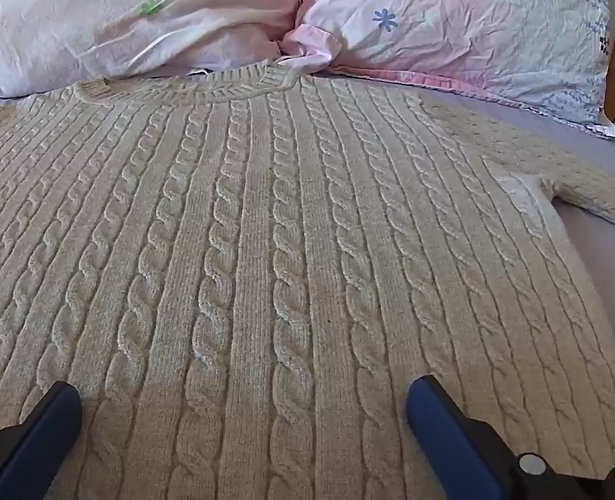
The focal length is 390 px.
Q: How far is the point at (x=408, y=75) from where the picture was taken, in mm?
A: Estimated at 360 mm.
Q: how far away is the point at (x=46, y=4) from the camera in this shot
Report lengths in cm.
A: Roughly 26.2 cm.
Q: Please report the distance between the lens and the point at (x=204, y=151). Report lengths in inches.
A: The camera is 8.0 in from the point at (x=204, y=151).
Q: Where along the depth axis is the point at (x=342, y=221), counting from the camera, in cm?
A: It's roughly 17.1 cm from the lens.
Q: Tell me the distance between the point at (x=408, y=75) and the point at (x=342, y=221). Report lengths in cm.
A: About 26.5 cm.
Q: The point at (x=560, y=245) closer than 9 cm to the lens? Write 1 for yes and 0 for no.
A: 0
